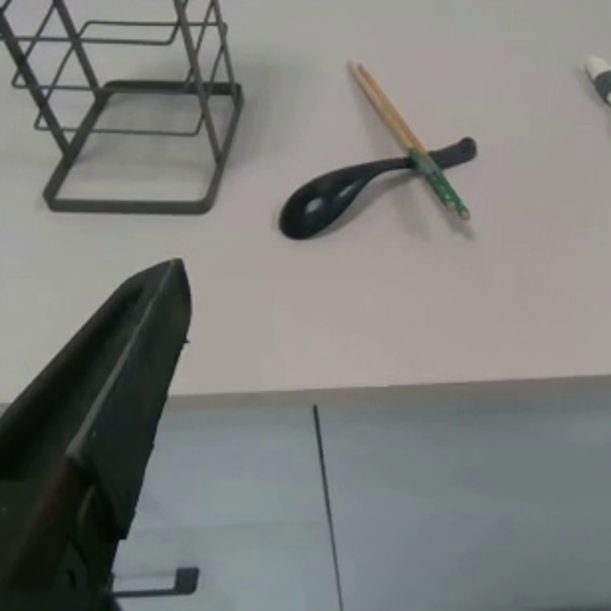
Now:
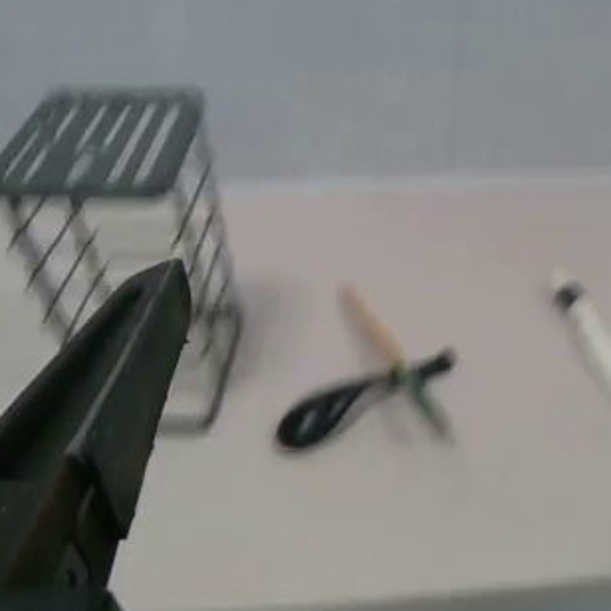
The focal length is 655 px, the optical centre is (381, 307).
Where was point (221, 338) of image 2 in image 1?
[217, 117]
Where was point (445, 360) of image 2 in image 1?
[465, 152]
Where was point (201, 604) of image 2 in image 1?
[202, 385]
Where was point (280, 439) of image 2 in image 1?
[283, 227]
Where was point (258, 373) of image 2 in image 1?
[260, 156]
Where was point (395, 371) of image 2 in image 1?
[411, 158]
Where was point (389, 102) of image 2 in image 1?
out of view
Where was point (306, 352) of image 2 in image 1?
[312, 134]
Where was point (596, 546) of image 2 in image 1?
out of view
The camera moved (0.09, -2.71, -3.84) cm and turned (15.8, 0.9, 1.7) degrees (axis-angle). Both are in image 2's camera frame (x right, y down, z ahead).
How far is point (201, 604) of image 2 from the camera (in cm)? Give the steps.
Match in image 1: (202, 385)
Lens distortion: small
Without the rotation = (202, 385) rotated by (-15.8, -0.9, -1.7) degrees = (182, 586)
Shift in x = 182 - 201 = -19 px
Pixels from centre = 182 - 381 = -199 px
Depth = (focal length × move right - pixels from centre × move ahead) / shift = (655 × 0.09 - (-199) × (-3.84)) / (-19) = (58.95 - 764.16) / (-19) = -705.21 / (-19) = 37.1 cm
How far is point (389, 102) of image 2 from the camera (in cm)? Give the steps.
Match in image 1: out of view, so can't triangulate
Depth ≈ 79.5 cm
